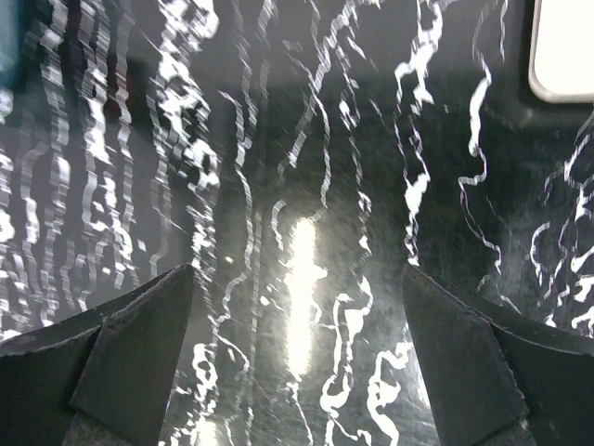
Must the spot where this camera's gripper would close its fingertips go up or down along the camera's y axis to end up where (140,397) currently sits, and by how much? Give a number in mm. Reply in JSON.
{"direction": "down", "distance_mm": 28}

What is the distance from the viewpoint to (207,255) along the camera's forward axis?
33.5 centimetres

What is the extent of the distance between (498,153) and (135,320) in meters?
0.241

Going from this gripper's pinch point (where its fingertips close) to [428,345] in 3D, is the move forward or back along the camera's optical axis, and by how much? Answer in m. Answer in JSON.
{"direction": "back", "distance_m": 0.030}

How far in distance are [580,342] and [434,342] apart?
46 mm

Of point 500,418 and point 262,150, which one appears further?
point 262,150

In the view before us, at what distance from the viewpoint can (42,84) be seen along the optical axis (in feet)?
1.301

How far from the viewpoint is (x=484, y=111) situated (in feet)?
0.798

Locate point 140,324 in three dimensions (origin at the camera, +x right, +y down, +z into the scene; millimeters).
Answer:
(-44, 27, 100)

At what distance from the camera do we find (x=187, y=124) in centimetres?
33.1

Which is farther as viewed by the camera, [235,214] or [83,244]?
[83,244]

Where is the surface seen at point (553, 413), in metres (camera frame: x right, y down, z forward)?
(0.044, 0.032, 0.062)

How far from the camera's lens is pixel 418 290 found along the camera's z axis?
5.09 inches

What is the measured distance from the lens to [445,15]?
0.247m

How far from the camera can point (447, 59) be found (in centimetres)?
24.9

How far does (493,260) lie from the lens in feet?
0.817

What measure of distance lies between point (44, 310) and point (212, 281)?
0.813 ft

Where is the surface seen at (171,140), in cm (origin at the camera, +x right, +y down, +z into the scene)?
(-12.1, -8.1, 33.9)

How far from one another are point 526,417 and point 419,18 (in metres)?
0.263

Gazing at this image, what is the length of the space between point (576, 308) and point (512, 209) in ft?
0.247

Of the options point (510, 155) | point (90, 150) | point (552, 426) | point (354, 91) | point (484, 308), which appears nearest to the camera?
point (552, 426)

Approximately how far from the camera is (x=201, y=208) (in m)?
0.333

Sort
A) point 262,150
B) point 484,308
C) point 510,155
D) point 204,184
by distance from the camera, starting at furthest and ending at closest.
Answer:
point 204,184
point 262,150
point 510,155
point 484,308

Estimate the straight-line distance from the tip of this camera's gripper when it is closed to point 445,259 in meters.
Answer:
0.153

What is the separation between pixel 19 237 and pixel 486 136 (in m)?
0.506

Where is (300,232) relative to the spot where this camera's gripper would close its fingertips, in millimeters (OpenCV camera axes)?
(1, -15, 150)

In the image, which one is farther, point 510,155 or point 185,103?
point 185,103
